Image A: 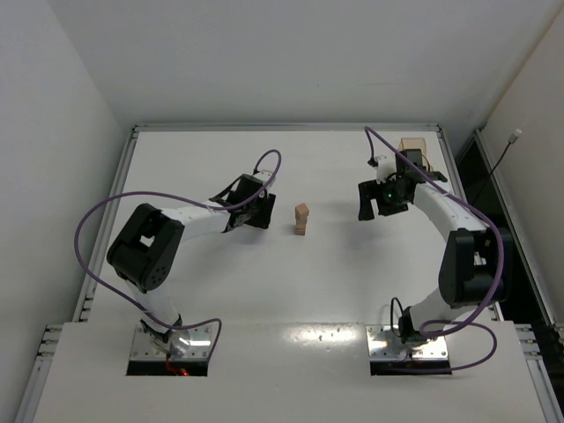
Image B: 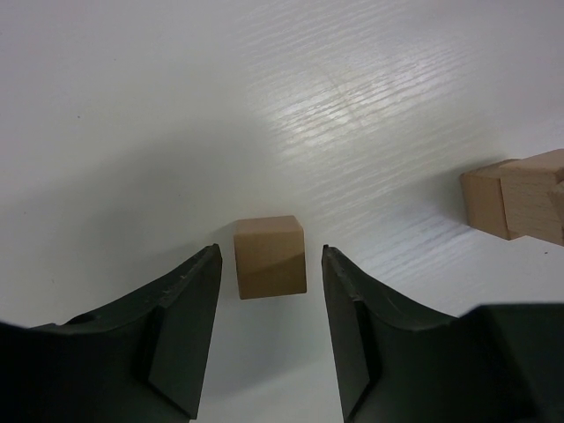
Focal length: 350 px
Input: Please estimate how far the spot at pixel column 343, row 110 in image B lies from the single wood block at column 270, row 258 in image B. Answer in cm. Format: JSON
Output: {"result_cm": 8.0}
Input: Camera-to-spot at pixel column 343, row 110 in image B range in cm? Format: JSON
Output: {"result_cm": 16.7}
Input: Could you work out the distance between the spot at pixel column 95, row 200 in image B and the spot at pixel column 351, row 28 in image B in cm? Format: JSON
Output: {"result_cm": 14.6}
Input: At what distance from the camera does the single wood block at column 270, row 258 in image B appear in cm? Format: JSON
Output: {"result_cm": 14.3}
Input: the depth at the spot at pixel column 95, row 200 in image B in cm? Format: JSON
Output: {"result_cm": 16.3}
